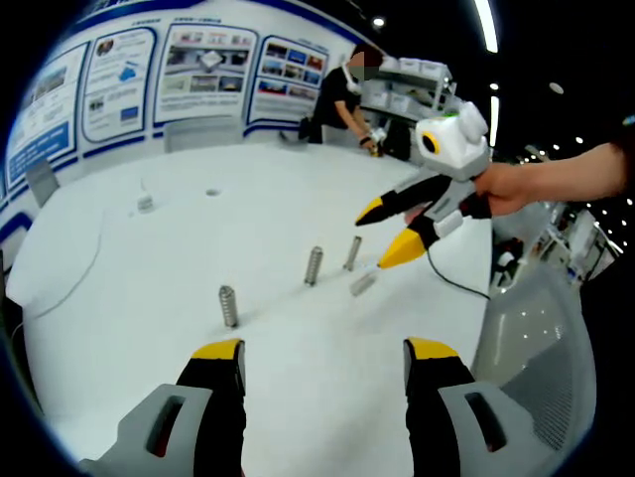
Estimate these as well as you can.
Q1. Which has the larger distance to the camera, the loose spring seen at (363, 284) or the spot at (295, 228)?
A1. It's the spot at (295, 228).

Q2. Range to the spot at (270, 211)? No need to be exact.
A2. Maybe 42 cm.

Q3. does the spot at (152, 226) sit further than 70 cm away from the lens
(yes/no)
A3. no

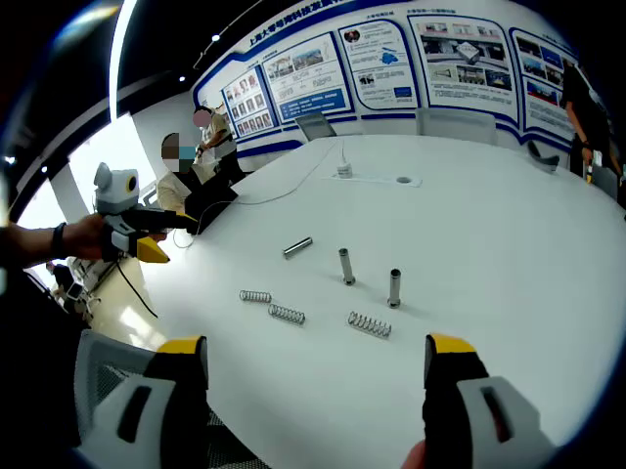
Q4. Which has the larger distance to the camera, the pins seen at (344, 266) or the spot at (329, 377)?
A4. It's the pins seen at (344, 266).

Q5. Range to the spot at (238, 153)? No need to be exact.
A5. Maybe 357 cm.

Q6. does the spot at (370, 130) sit further than 400 cm away from the lens
(yes/no)
A6. no

